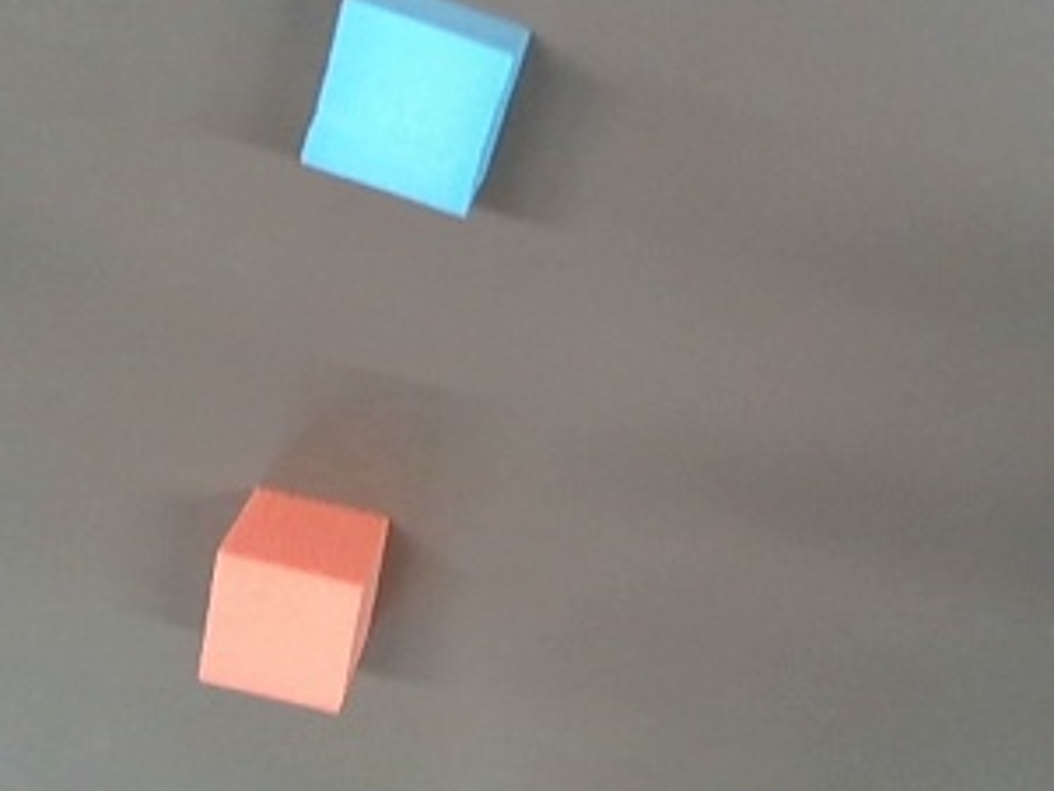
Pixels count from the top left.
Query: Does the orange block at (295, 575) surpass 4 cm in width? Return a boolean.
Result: True
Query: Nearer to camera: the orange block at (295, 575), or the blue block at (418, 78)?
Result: The blue block.
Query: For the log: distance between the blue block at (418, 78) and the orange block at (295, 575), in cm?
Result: Approx. 20.5 cm.
